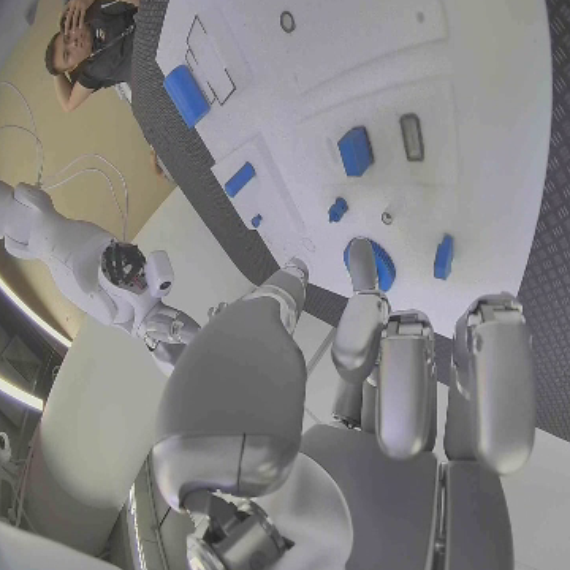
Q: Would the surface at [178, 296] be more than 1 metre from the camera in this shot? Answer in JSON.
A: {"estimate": true}
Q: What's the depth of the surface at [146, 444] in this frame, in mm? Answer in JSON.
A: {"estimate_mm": 1181}
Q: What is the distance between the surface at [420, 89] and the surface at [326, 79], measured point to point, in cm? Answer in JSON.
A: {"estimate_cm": 5.9}
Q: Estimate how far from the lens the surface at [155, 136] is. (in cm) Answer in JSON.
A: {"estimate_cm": 44.5}
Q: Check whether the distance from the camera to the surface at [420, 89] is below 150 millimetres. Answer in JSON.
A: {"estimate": true}
